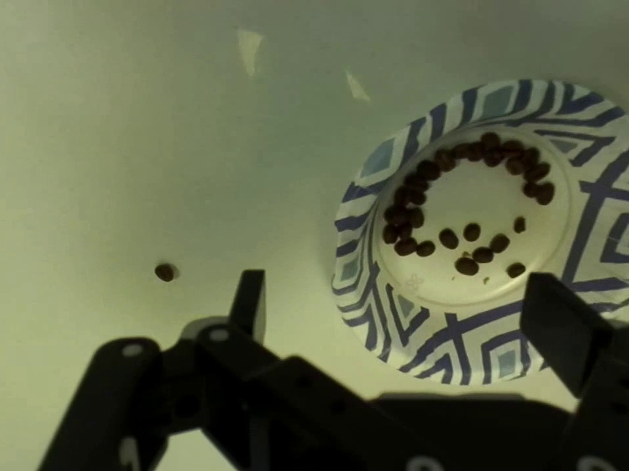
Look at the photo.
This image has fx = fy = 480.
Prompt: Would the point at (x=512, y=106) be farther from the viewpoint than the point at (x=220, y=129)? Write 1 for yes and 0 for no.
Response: 0

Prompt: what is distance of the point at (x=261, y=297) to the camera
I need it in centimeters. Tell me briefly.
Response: 14.1 cm.

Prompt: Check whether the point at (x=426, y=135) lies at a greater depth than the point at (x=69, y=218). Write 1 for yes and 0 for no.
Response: 0

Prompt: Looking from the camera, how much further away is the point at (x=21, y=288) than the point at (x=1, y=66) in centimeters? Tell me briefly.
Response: By about 4.6 cm.

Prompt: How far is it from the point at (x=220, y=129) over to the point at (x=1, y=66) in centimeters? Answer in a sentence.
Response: My estimate is 9.6 cm.

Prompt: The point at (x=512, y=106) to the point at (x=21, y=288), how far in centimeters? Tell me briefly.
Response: Best guess: 25.2 cm.

